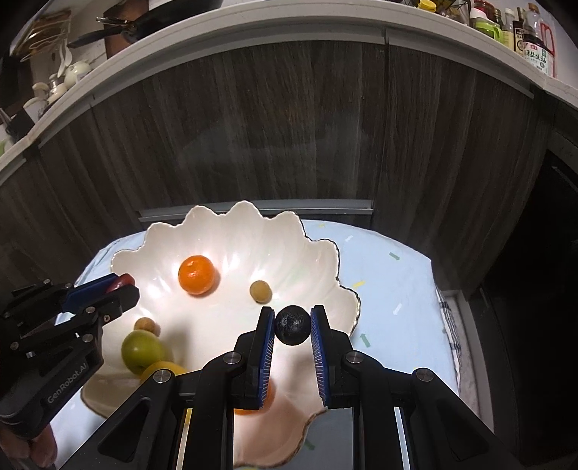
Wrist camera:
Input: How far from the camera would you say pixel (x=277, y=286) is?
Output: In this image, the depth of pixel (x=277, y=286) is roughly 24.6 centimeters.
Input: Pixel (x=399, y=349) or pixel (x=342, y=342): which one is nearer the camera?
Output: Checking pixel (x=399, y=349) against pixel (x=342, y=342), the one with less depth is pixel (x=342, y=342).
Input: I'd like the distance from the camera to pixel (x=215, y=287).
Output: From the lens, pixel (x=215, y=287) is about 25.9 centimeters away.
Input: Estimate the distance between the camera and pixel (x=150, y=147).
Output: The camera sees pixel (x=150, y=147) at a depth of 39.7 centimeters.
Input: What's the distance to pixel (x=326, y=165) from the camera position?
Output: From where the picture was taken, pixel (x=326, y=165) is about 41.0 centimeters away.
